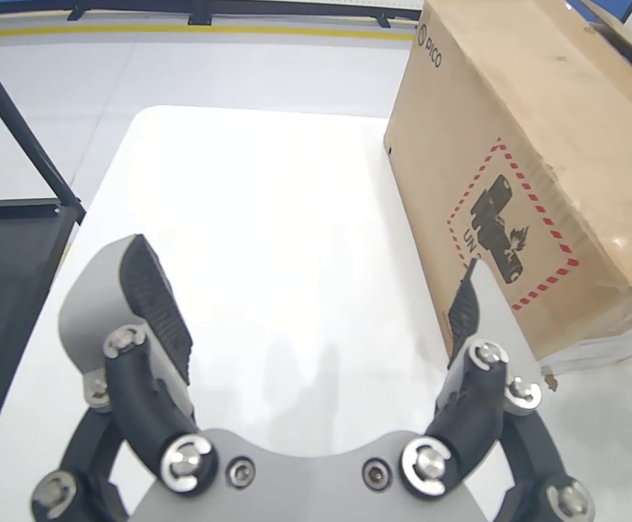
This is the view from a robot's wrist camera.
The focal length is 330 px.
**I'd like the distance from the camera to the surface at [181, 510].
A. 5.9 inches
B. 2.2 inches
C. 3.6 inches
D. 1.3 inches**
B

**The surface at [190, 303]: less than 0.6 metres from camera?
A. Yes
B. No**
A

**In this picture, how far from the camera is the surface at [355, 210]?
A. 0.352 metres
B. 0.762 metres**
A

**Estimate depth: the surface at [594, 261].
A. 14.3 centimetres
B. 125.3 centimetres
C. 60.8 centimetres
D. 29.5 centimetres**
A

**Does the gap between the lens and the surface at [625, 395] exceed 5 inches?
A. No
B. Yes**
B

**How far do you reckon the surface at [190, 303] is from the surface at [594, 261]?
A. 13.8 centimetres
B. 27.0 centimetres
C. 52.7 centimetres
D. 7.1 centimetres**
B

